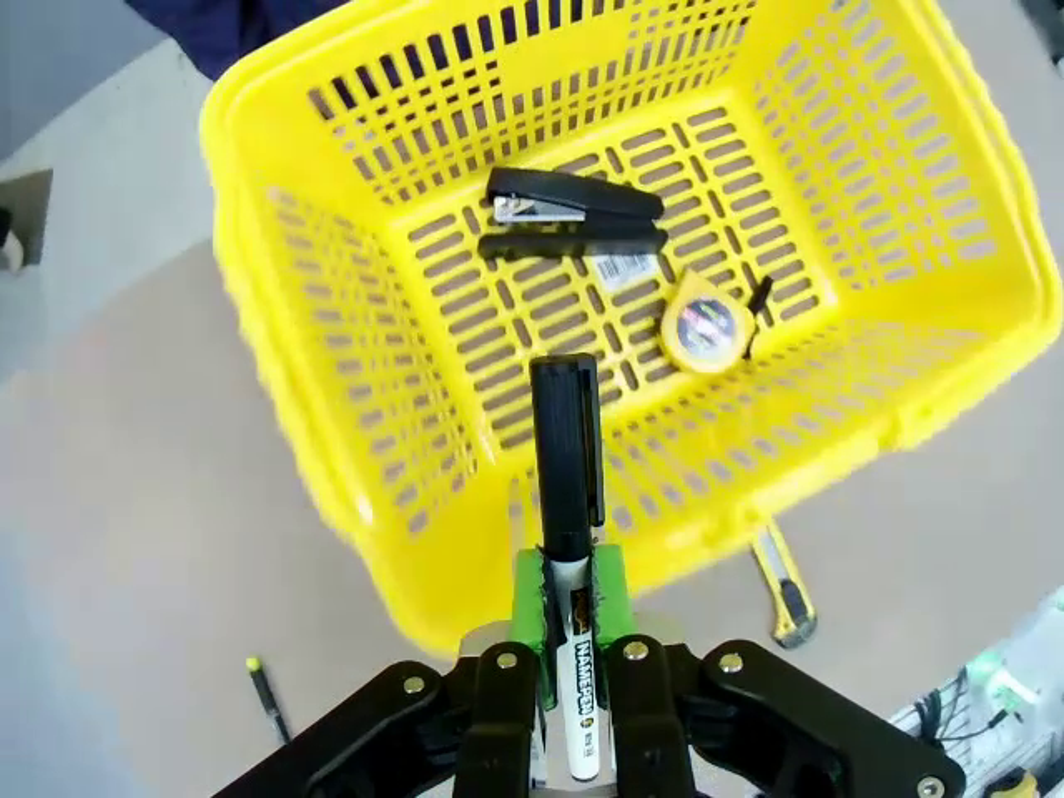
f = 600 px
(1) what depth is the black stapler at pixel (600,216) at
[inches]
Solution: About 14.4 in
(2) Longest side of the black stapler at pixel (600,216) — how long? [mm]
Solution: About 106 mm
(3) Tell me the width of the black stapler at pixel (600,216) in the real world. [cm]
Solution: About 5.2 cm
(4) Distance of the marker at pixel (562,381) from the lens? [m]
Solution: About 0.129 m
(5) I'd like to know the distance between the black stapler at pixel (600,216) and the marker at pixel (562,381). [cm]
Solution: About 26.4 cm
